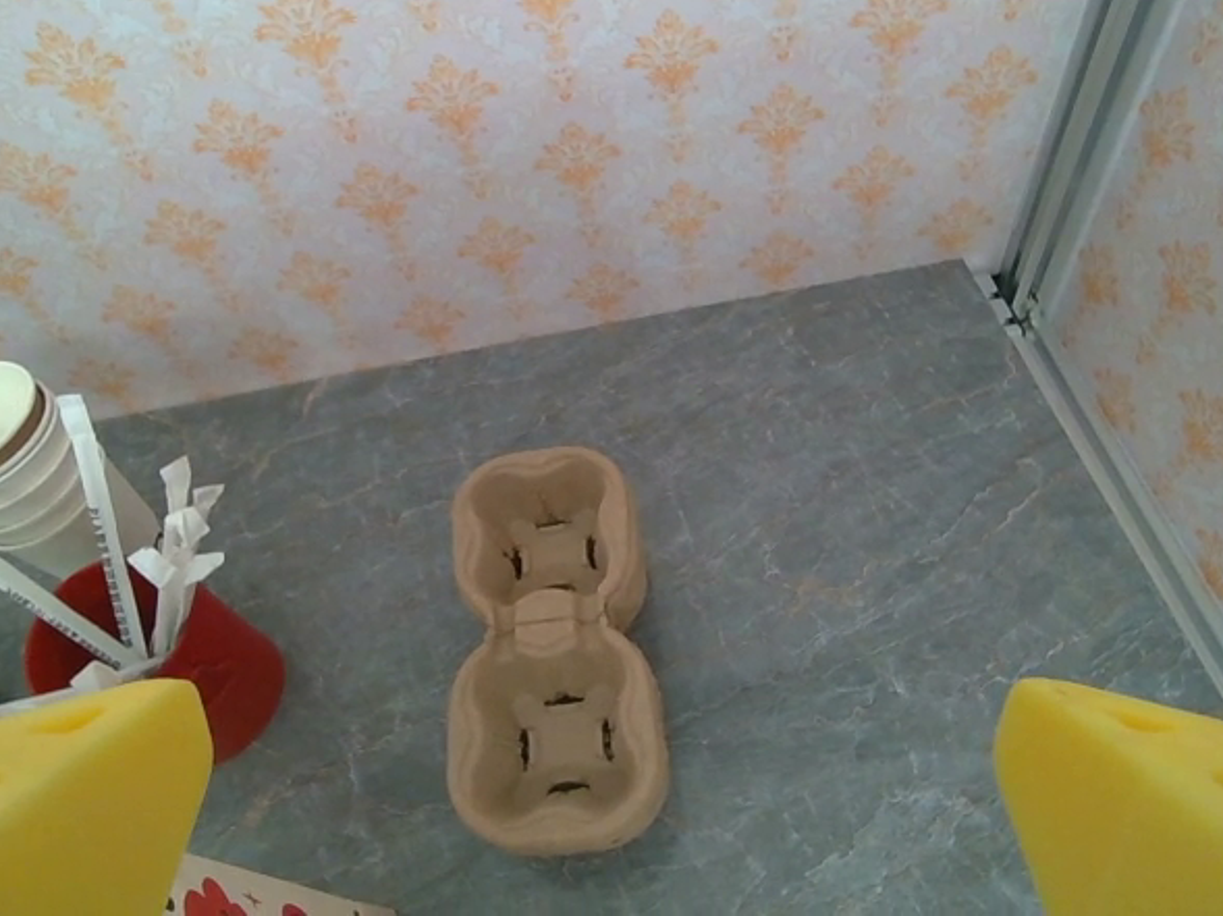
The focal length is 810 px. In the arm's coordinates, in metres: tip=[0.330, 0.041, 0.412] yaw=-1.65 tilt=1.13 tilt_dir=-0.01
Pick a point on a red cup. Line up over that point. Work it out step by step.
Red cup: at (223, 655)
Going straight down, the gripper lands: below the picture
Gap right in the picture ≈ -0.270 m
Gap up in the picture ≈ 0.150 m
Picture right, in the arm's axes = (cos(yaw), sin(yaw)) = (cos(-1.65), sin(-1.65)) = (-0.079, -0.997)
Picture up, in the arm's axes = (-sin(yaw), cos(yaw)) = (0.997, -0.079)
Move = gap right · picture right + gap up · picture up = -0.270 · (-0.079, -0.997) + 0.150 · (0.997, -0.079) = (0.171, 0.257) m
New position = tip + move = (0.330, 0.041) + (0.171, 0.257) = (0.501, 0.298) m
Distance to move = √(0.171² + 0.257²) = 0.309 m
Lined up before moving (within 0.02 m)? 0.309 ≥ 0.02, so no
